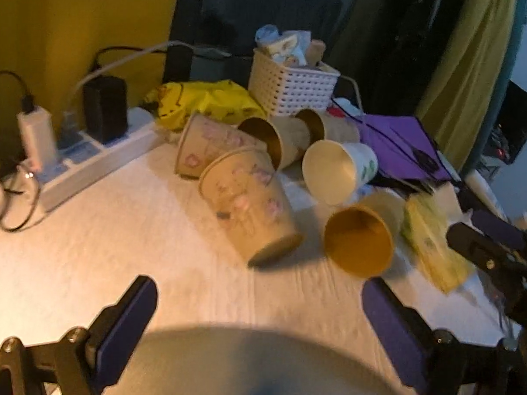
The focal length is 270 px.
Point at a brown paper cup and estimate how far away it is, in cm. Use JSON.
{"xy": [241, 187], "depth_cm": 20.9}
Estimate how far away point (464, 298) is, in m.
0.242
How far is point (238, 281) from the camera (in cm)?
21.4
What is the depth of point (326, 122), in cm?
31.4
